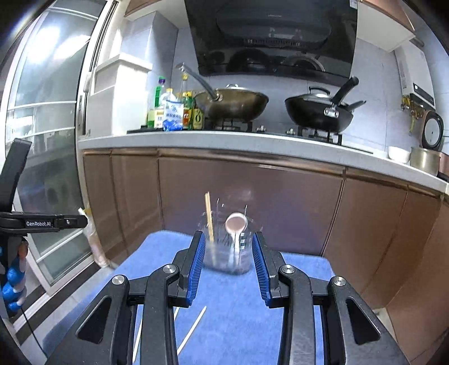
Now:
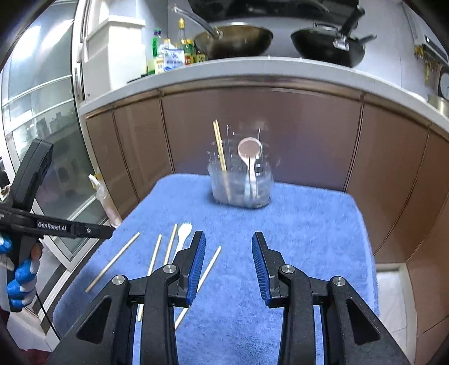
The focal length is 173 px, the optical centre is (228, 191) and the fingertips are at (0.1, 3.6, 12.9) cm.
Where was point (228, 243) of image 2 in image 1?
[212, 304]
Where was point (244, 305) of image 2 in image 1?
[226, 355]
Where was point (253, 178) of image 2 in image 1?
[237, 250]
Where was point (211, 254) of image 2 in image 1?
[197, 313]
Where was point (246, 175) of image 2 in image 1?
[231, 247]
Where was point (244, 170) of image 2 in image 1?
[230, 242]
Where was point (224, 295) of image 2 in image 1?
[208, 348]
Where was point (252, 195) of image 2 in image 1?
[235, 263]
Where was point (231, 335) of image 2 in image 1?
out of view
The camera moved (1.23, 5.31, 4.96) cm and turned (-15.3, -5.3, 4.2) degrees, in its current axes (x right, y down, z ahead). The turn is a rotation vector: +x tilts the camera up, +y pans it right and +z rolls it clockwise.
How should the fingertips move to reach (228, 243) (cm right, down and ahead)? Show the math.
Match in image 1: (212, 304)
Lens distortion: too large to triangulate
Depth ≈ 32.2 cm
Right of the camera ≈ -0.1 cm
Down from the camera ≈ 9.9 cm
From the fingertips = (right, down, depth) - fingertips = (-0.1, 9.9, 32.2) - (0.1, 3.6, 12.9) = (-0.2, 6.3, 19.3) cm
If I closed now, would that point be between the fingertips? no
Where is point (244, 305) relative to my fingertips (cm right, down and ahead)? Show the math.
Match in image 1: (226, 355)
Lens distortion: too large to triangulate
Depth ≈ 21.7 cm
Right of the camera ≈ 2.4 cm
Down from the camera ≈ 16.9 cm
From the fingertips = (right, down, depth) - fingertips = (2.4, 16.9, 21.7) - (0.1, 3.6, 12.9) = (2.3, 13.3, 8.8) cm
If I closed now, would that point be between the fingertips? no
